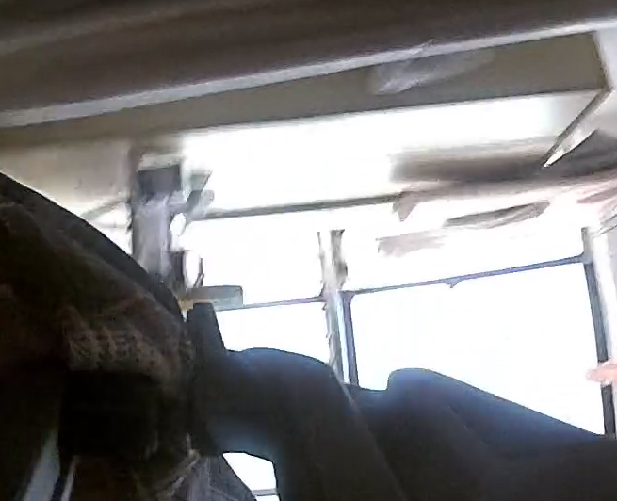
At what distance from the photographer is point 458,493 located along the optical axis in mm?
72

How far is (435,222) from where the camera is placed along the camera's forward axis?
2.31 metres

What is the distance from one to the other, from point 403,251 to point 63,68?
1.54 metres

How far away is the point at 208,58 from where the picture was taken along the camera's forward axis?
4.184ft

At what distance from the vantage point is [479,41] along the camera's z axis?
1309 mm

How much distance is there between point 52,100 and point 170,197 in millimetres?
468

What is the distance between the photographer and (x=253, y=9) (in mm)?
1257

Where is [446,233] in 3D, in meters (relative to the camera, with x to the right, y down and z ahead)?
(0.483, -0.052, 2.418)

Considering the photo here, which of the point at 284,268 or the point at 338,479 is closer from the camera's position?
the point at 338,479

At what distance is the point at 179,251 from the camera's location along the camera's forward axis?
1.72 metres

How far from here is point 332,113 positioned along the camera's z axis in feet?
5.27

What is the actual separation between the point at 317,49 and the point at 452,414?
125.4 centimetres

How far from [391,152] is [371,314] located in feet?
3.84

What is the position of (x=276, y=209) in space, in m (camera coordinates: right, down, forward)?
(-0.103, -0.132, 2.266)

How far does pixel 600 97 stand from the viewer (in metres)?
1.73

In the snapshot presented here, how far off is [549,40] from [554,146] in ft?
1.54

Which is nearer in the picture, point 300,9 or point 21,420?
point 21,420

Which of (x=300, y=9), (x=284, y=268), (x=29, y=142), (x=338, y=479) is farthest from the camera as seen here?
(x=284, y=268)

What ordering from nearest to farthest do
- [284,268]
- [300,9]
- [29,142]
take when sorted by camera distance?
[300,9]
[29,142]
[284,268]

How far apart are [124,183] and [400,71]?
746 mm

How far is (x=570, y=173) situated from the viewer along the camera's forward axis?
2169mm

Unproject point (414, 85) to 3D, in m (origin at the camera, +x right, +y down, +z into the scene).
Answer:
(0.259, -0.382, 1.625)
